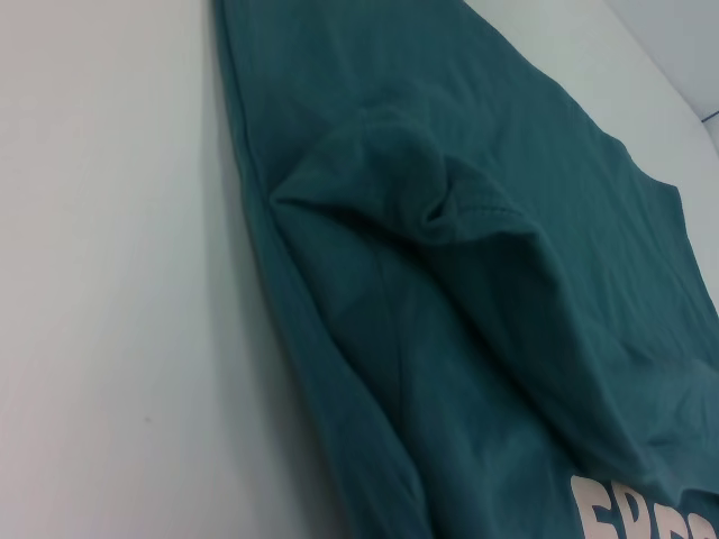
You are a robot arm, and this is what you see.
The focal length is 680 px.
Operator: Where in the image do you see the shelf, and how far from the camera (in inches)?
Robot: I don't see a shelf.
Operator: Can you see a blue shirt?
Robot: yes
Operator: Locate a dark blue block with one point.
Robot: This photo doesn't show any dark blue block.
Operator: Measure how far the spot at (474,133) and the spot at (600,336) are from each other.
Robot: 5 in
Operator: Relative to the camera, is the spot at (673,100) farther off than the spot at (427,61)?
Robot: yes
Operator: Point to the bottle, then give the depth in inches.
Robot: I don't see a bottle.
